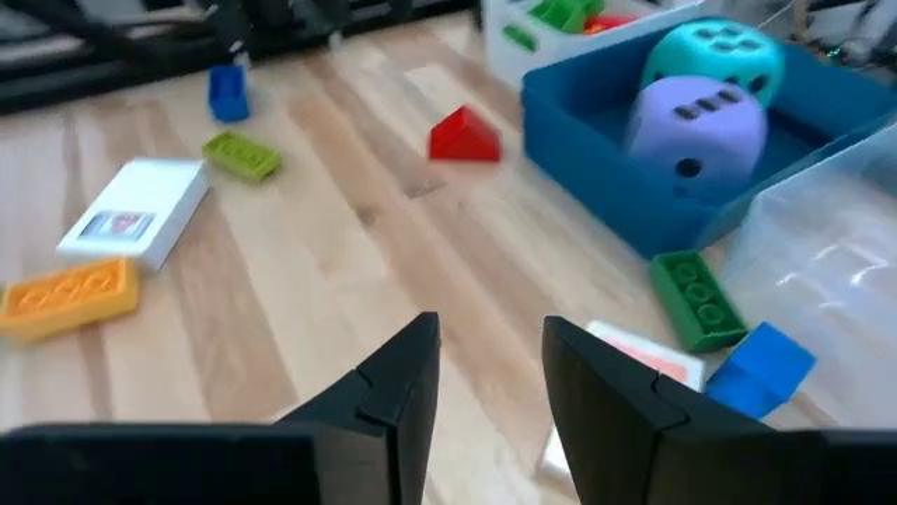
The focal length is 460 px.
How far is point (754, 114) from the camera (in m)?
0.310
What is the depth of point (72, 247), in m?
0.300
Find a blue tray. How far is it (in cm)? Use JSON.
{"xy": [833, 105], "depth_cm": 39.5}
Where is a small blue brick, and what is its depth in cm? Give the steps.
Pixel: (229, 104)
Edge pixels: (208, 95), (246, 91)
Size in pixels = √((246 − 208)² + (95 − 91)²) = 38 px
Actual size ≈ 3.4 cm
Distance = focal length × actual size ÷ size in pixels = 460 × 3.4 ÷ 38 = 41.2 cm
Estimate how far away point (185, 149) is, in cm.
40.3
